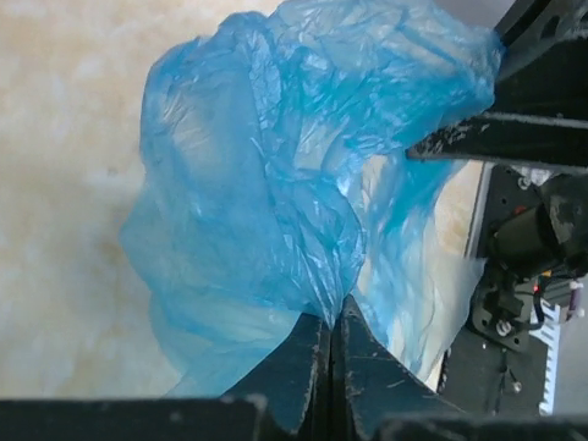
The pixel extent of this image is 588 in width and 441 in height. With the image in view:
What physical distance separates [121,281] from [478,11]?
544 mm

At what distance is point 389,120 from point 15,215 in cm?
25.1

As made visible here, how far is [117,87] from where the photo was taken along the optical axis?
40.2cm

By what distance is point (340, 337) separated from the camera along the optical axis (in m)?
0.113

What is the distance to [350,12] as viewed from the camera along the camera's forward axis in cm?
21.0

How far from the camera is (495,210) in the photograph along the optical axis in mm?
524

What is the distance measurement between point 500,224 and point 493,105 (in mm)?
320

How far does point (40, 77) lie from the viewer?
38.0 centimetres

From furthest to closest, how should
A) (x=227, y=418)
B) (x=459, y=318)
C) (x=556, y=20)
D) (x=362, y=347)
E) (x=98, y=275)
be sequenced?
1. (x=459, y=318)
2. (x=98, y=275)
3. (x=556, y=20)
4. (x=362, y=347)
5. (x=227, y=418)

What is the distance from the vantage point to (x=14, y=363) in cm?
30.8

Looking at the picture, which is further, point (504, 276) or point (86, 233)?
point (504, 276)

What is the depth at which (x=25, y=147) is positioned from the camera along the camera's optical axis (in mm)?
357

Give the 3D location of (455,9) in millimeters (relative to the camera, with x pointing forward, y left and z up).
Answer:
(650, -201, 262)

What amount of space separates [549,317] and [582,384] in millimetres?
73

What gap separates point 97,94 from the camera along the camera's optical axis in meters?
0.393

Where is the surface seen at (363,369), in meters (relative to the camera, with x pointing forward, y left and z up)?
(0.094, -0.013, -0.027)

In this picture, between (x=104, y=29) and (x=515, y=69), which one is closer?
(x=515, y=69)
